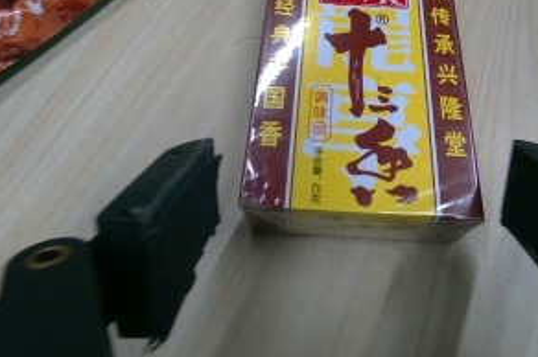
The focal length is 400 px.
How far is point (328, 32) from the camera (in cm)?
11.7
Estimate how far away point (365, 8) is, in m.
0.122
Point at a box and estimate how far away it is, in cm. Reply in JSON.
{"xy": [362, 170], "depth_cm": 9.9}
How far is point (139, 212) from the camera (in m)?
0.063
